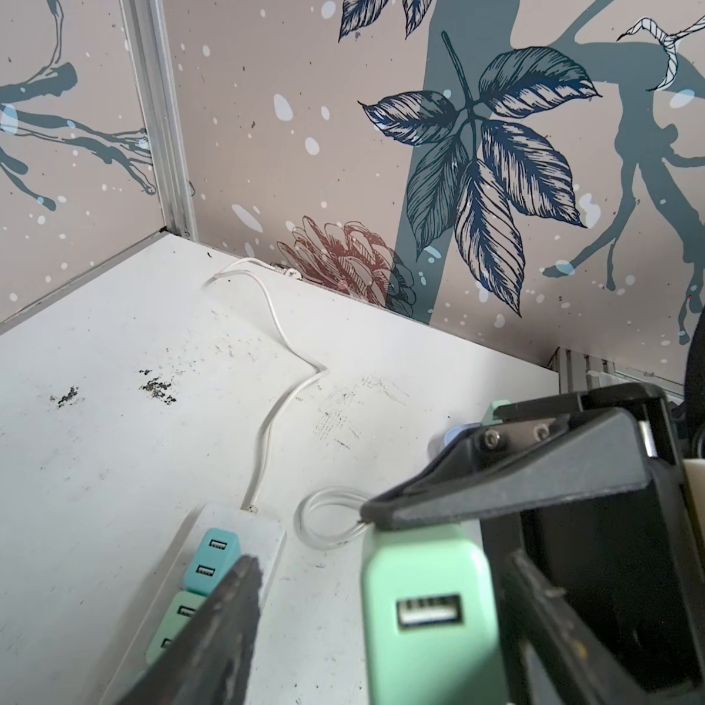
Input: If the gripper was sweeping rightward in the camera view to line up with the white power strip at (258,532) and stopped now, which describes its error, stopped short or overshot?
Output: overshot
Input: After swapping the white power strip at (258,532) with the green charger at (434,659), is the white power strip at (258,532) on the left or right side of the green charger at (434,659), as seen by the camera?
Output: right
